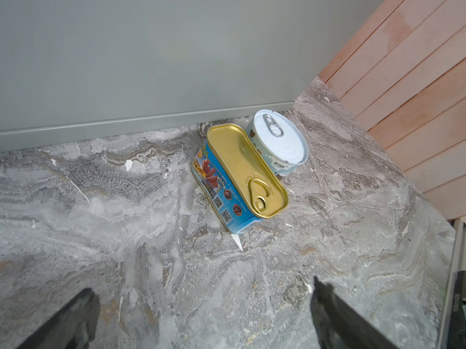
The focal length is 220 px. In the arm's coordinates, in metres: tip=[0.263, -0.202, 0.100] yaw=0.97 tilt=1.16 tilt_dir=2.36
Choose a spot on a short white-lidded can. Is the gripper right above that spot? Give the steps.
Short white-lidded can: at (277, 138)
Where the gripper would land: (153, 321)
Error right in the picture ≈ 0.106 m
Error up in the picture ≈ 0.162 m
Picture right, in the arm's axes = (cos(yaw), sin(yaw)) = (cos(0.97), sin(0.97)) = (0.565, 0.825)
Picture up, in the arm's axes = (-sin(yaw), cos(yaw)) = (-0.825, 0.565)
Move = error right × picture right + error up × picture up = 0.106 × (0.565, 0.825) + 0.162 × (-0.825, 0.565) = (-0.074, 0.179) m
Goal = tip + move = (0.263, -0.202) + (-0.074, 0.179) = (0.189, -0.023) m
Length of the move = √((-0.074)² + 0.179²) = 0.194 m
Lined up (within 0.02 m)? 0.194 ≥ 0.02, so no
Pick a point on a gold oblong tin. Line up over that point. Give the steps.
Gold oblong tin: at (261, 190)
Where the gripper would land: (153, 321)
Error right in the picture ≈ 0.082 m
Error up in the picture ≈ 0.098 m
Picture right, in the arm's axes = (cos(yaw), sin(yaw)) = (cos(0.97), sin(0.97)) = (0.565, 0.825)
Picture up, in the arm's axes = (-sin(yaw), cos(yaw)) = (-0.825, 0.565)
Move = error right × picture right + error up × picture up = 0.082 × (0.565, 0.825) + 0.098 × (-0.825, 0.565) = (-0.035, 0.123) m
Goal = tip + move = (0.263, -0.202) + (-0.035, 0.123) = (0.228, -0.079) m
Length of the move = √((-0.035)² + 0.123²) = 0.128 m
Lined up before moving (within 0.02 m)? 0.128 ≥ 0.02, so no
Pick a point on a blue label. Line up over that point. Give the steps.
Blue label: at (229, 205)
Where the gripper would land: (153, 321)
Error right in the picture ≈ 0.058 m
Error up in the picture ≈ 0.089 m
Picture right, in the arm's axes = (cos(yaw), sin(yaw)) = (cos(0.97), sin(0.97)) = (0.565, 0.825)
Picture up, in the arm's axes = (-sin(yaw), cos(yaw)) = (-0.825, 0.565)
Move = error right × picture right + error up × picture up = 0.058 × (0.565, 0.825) + 0.089 × (-0.825, 0.565) = (-0.041, 0.098) m
Goal = tip + move = (0.263, -0.202) + (-0.041, 0.098) = (0.222, -0.104) m
Length of the move = √((-0.041)² + 0.098²) = 0.106 m
Lined up before moving (within 0.02 m)? 0.106 ≥ 0.02, so no
